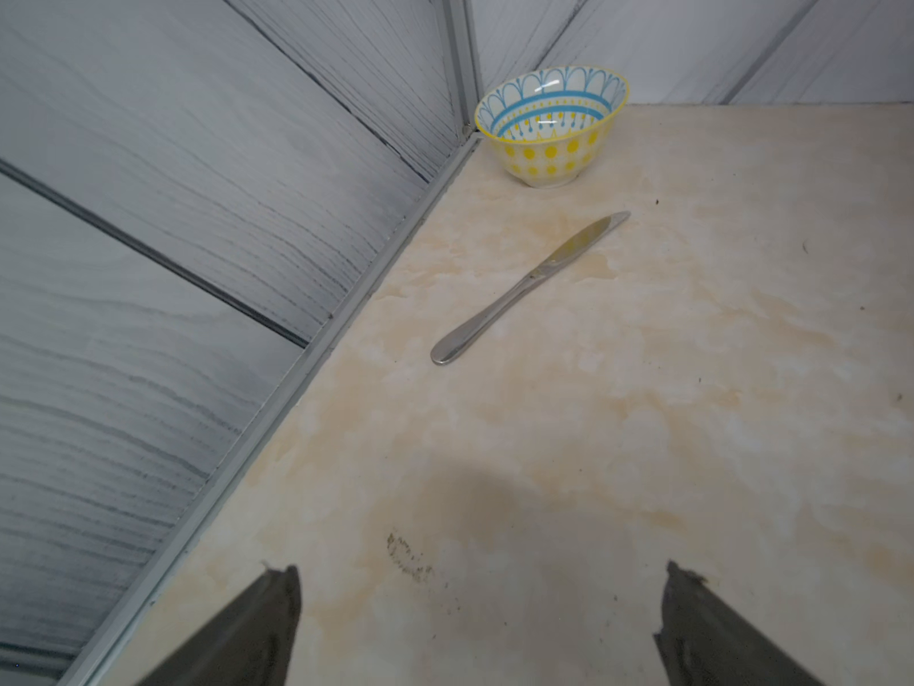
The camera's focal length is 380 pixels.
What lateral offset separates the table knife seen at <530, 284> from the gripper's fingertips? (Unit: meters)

right by 0.052

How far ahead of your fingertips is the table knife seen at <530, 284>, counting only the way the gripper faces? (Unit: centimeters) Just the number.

20.7

